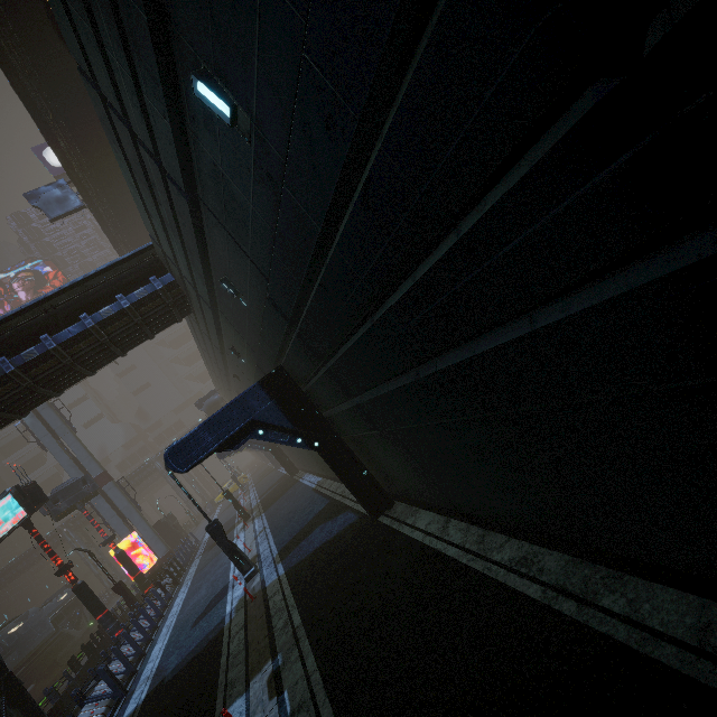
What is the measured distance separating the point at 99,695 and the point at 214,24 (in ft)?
58.7

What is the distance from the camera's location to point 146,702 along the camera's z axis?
1016 centimetres

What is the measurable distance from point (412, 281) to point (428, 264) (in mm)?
325

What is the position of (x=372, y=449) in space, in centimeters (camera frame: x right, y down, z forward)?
(36, 233, 913)

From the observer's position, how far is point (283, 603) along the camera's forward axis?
9.40m

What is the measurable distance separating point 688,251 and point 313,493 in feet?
58.1

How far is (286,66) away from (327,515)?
12.9 metres

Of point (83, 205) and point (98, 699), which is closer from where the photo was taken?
point (98, 699)

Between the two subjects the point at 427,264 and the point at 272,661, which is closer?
the point at 427,264

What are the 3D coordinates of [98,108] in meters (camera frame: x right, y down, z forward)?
(-5.71, -5.49, 7.86)

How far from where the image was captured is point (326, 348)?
6500 mm

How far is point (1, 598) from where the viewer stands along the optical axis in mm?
51500

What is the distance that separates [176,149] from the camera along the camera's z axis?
599cm

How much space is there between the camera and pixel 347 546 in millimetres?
9633

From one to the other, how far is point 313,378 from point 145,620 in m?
16.9

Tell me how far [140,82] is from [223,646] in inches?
502

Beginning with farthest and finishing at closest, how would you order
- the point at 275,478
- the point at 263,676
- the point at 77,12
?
the point at 275,478 → the point at 263,676 → the point at 77,12

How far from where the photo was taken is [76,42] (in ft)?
20.8

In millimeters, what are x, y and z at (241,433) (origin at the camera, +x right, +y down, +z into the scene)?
(-3021, 1922, 9250)

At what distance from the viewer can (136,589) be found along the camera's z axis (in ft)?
85.5

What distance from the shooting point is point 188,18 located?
3.96 m

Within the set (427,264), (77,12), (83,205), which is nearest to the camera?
(427,264)

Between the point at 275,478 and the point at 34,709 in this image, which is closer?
the point at 34,709
